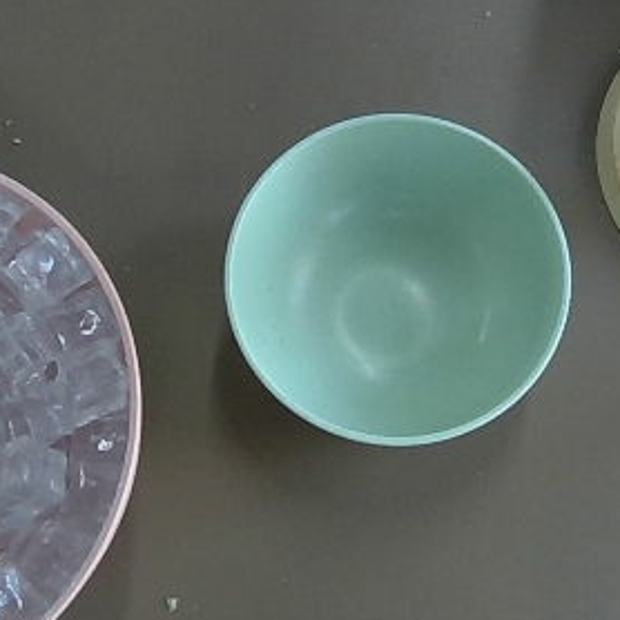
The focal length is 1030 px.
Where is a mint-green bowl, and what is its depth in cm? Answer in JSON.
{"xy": [402, 273], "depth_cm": 44.7}
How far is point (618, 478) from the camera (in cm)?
43.9
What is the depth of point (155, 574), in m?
0.43
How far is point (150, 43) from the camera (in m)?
0.49
